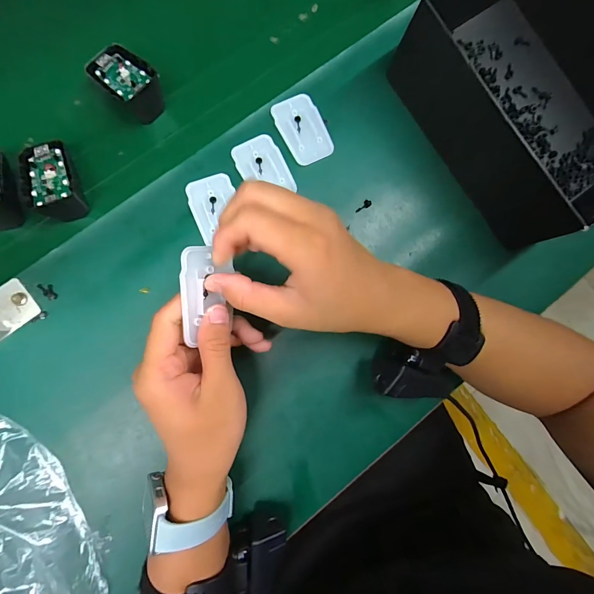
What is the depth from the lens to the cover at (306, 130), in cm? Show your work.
Edges: (287, 99), (318, 161)
Actual size across the line of sight ≈ 7.0 cm
Apparent size = sqrt((318 - 287)^2 + (161 - 99)^2) = 69 px
Focal length ≈ 340 px
Depth = focal length * actual size / apparent size = 340 * 7.0 / 69 = 34.5 cm
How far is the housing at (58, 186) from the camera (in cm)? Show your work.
Edges: (35, 145), (64, 222)
Actual size across the line of sight ≈ 7.5 cm
Apparent size = sqrt((64 - 35)^2 + (222 - 145)^2) = 82 px
Depth = focal length * actual size / apparent size = 340 * 7.5 / 82 = 31.1 cm
